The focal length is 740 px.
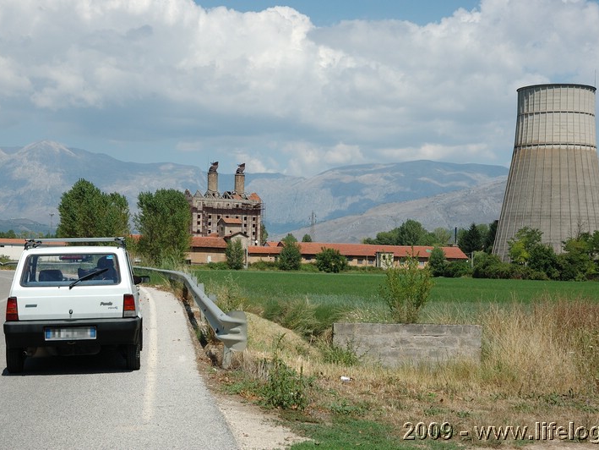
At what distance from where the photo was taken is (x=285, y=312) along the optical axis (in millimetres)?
25262

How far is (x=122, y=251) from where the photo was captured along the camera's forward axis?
11432mm

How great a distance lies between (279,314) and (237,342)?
48.8 ft

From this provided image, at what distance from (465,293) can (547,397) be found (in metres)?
39.5

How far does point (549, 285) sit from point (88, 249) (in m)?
62.6

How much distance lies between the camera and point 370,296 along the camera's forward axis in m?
40.3

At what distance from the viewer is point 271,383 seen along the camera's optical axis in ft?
28.7

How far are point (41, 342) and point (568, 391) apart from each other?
770 centimetres

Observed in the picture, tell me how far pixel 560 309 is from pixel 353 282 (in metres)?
47.9

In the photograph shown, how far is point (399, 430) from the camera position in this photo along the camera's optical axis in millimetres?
7711

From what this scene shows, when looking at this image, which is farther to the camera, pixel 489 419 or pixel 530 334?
pixel 530 334

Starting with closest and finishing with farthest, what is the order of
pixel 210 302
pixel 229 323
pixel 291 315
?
pixel 229 323, pixel 210 302, pixel 291 315

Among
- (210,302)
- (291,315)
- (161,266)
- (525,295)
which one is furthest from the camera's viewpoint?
(525,295)

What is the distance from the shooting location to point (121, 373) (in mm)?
10761

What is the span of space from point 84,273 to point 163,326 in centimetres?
604

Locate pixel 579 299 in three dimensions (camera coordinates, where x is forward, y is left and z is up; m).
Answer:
(19.30, -7.24, -1.92)

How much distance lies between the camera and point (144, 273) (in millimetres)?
39132

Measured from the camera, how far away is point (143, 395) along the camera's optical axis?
9.03 metres

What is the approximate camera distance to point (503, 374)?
493 inches

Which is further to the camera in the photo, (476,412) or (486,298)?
(486,298)

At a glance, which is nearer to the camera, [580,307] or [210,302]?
[210,302]

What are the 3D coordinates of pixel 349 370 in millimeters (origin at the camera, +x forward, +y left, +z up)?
(12299, -825, -2400)

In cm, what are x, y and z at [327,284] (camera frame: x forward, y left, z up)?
(5771, -217, -463)
